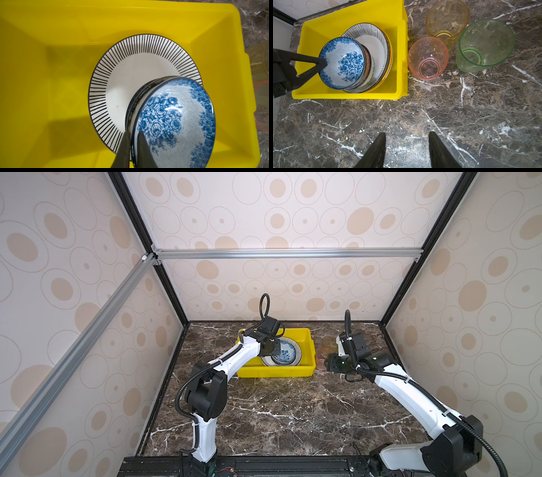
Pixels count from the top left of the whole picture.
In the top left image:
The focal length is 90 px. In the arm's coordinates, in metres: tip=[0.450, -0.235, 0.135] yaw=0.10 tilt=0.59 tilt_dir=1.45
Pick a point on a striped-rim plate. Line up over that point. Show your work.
Striped-rim plate: at (130, 69)
Spot straight below the gripper: (125, 118)
Gap right in the image: about 0.009 m
Gap up in the image: about 0.086 m
Image right, in the arm's axes = (cos(yaw), sin(yaw)) = (cos(0.10), sin(0.10)) = (0.995, 0.100)
Image up, in the arm's axes = (-sin(yaw), cos(yaw)) = (-0.100, 0.995)
Move = gap right * image right + gap up * image up = 0.009 * (0.995, 0.100) + 0.086 * (-0.100, 0.995) = (0.000, 0.086) m
New position = tip + move = (0.450, -0.235) + (0.000, 0.086) = (0.450, -0.149) m
Length of the move = sqrt(0.000^2 + 0.086^2) = 0.086 m
Lined up before the move (within 0.02 m)? 0.086 >= 0.02, so no
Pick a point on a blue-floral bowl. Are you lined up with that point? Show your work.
Blue-floral bowl: at (174, 123)
Spot straight below the gripper: (125, 118)
Gap right in the image: about 0.066 m
Gap up in the image: about 0.002 m
Image right, in the arm's axes = (cos(yaw), sin(yaw)) = (cos(0.10), sin(0.10)) = (0.995, 0.100)
Image up, in the arm's axes = (-sin(yaw), cos(yaw)) = (-0.100, 0.995)
Move = gap right * image right + gap up * image up = 0.066 * (0.995, 0.100) + 0.002 * (-0.100, 0.995) = (0.065, 0.009) m
New position = tip + move = (0.450, -0.235) + (0.065, 0.009) = (0.515, -0.226) m
Length of the move = sqrt(0.065^2 + 0.009^2) = 0.066 m
Lined up (within 0.02 m)? 0.066 >= 0.02, so no
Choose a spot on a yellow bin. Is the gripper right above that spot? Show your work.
Yellow bin: at (43, 58)
Spot straight below the gripper: (125, 118)
Gap right in the image: about -0.160 m
Gap up in the image: about 0.108 m
Image right, in the arm's axes = (cos(yaw), sin(yaw)) = (cos(0.10), sin(0.10)) = (0.995, 0.100)
Image up, in the arm's axes = (-sin(yaw), cos(yaw)) = (-0.100, 0.995)
Move = gap right * image right + gap up * image up = -0.160 * (0.995, 0.100) + 0.108 * (-0.100, 0.995) = (-0.170, 0.091) m
New position = tip + move = (0.450, -0.235) + (-0.170, 0.091) = (0.280, -0.144) m
Length of the move = sqrt((-0.170)^2 + 0.091^2) = 0.193 m
Lined up (within 0.02 m)? 0.193 >= 0.02, so no
